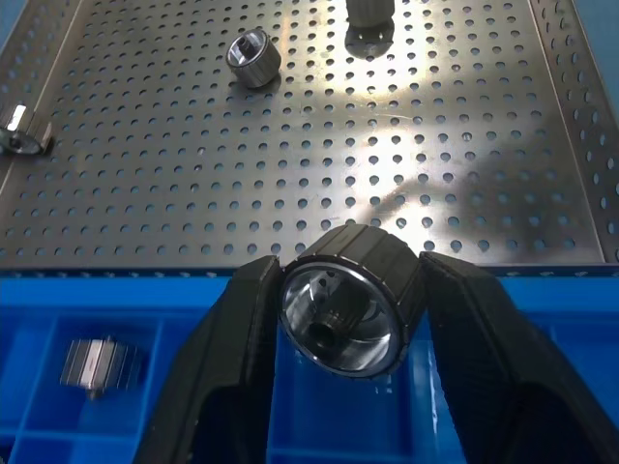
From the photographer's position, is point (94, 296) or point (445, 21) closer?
point (94, 296)

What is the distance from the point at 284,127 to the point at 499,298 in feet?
0.718

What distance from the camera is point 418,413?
158 mm

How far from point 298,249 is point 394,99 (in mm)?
124

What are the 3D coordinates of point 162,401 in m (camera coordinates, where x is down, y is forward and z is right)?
(0.027, 0.060, -0.024)

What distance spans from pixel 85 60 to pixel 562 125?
38.5cm

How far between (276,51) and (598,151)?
0.216 metres

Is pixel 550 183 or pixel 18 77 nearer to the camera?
pixel 550 183

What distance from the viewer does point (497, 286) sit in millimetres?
77

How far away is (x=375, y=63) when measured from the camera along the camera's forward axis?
272mm

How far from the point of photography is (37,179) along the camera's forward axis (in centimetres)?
28.9

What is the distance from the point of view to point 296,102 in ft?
0.885

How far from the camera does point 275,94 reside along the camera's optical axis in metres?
0.277

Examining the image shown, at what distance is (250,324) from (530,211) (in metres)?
0.199

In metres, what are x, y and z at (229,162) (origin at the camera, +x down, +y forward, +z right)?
(-0.051, 0.260, -0.056)

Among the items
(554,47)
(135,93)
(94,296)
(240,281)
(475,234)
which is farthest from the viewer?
(135,93)

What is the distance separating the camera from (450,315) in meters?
0.084

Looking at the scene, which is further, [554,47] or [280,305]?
[554,47]

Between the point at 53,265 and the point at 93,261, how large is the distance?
3.1 cm

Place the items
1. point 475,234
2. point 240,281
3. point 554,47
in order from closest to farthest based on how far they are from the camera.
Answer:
point 240,281 → point 475,234 → point 554,47

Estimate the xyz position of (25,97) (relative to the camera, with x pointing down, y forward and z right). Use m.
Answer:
(-0.120, 0.316, -0.244)

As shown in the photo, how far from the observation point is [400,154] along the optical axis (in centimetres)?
24.0

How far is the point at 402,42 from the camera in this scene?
27.6cm
